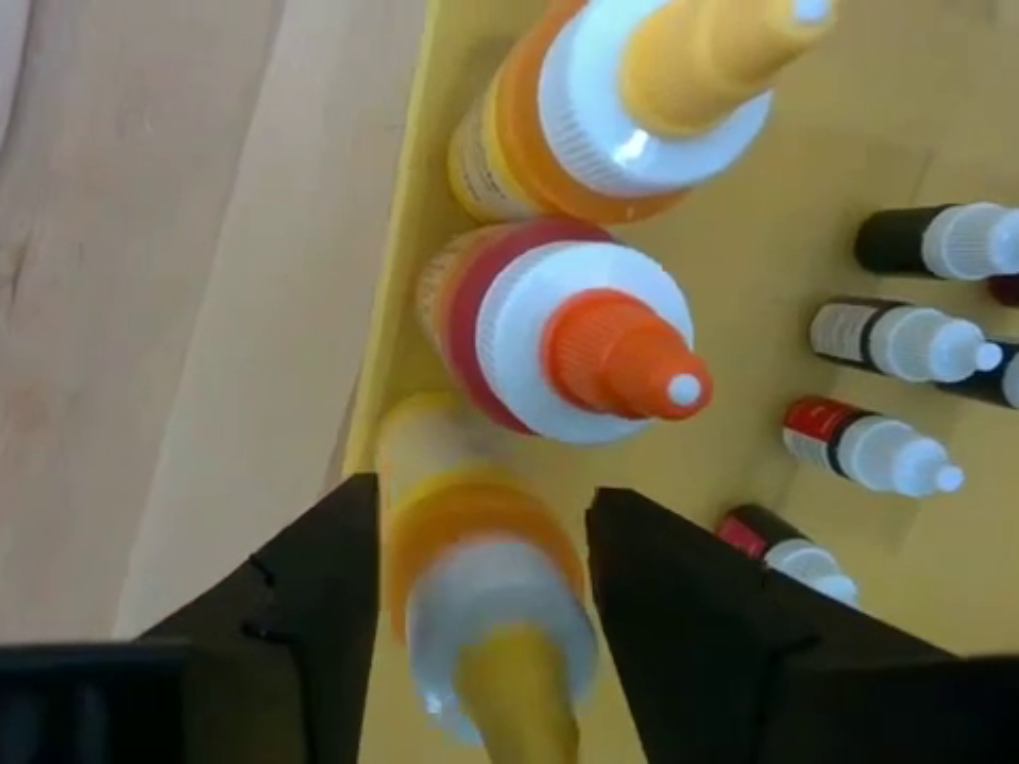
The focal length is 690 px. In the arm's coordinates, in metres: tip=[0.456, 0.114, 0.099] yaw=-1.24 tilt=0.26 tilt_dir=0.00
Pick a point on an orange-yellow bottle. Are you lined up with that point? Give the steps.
Orange-yellow bottle: at (457, 542)
Where the gripper would land: (493, 508)
Offset right in the image ≈ -0.007 m
Offset up in the image ≈ -0.004 m
Image right, in the arm's axes = (cos(yaw), sin(yaw)) = (cos(-1.24), sin(-1.24)) = (0.325, -0.946)
Image up, in the arm's axes = (-sin(yaw), cos(yaw)) = (0.946, 0.325)
Move = offset right × image right + offset up × image up = -0.007 × (0.325, -0.946) + (-0.004) × (0.946, 0.325) = (-0.006, 0.005) m
New position = tip + move = (0.456, 0.114) + (-0.006, 0.005) = (0.450, 0.119) m
Length of the move = √((-0.006)² + 0.005²) = 0.008 m
Lined up (within 0.02 m)? 0.008 < 0.02, so yes
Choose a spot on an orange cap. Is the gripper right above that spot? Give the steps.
Orange cap: at (578, 344)
Where the gripper would land: (493, 508)
Offset right in the image ≈ 0.006 m
Offset up in the image ≈ 0.027 m
Image right, in the arm's axes = (cos(yaw), sin(yaw)) = (cos(-1.24), sin(-1.24)) = (0.325, -0.946)
Image up, in the arm's axes = (-sin(yaw), cos(yaw)) = (0.946, 0.325)
Move = offset right × image right + offset up × image up = 0.006 × (0.325, -0.946) + 0.027 × (0.946, 0.325) = (0.027, 0.003) m
New position = tip + move = (0.456, 0.114) + (0.027, 0.003) = (0.483, 0.117) m
Length of the move = √(0.027² + 0.003²) = 0.027 m
Lined up (within 0.02 m)? 0.027 ≥ 0.02, so no
